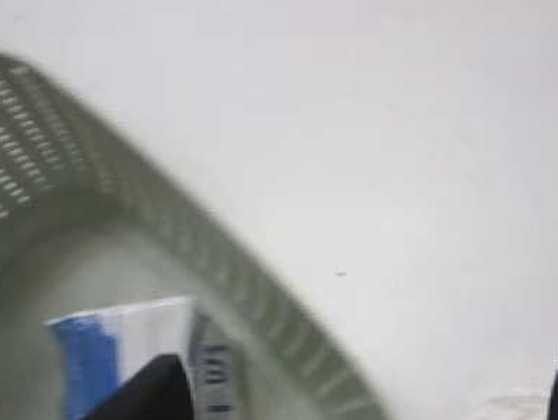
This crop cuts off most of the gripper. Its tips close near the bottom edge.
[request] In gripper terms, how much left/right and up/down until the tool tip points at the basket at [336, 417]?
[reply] left by 1.6 cm, down by 13.5 cm
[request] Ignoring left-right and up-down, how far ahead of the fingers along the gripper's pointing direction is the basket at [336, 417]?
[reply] ~17.8 cm
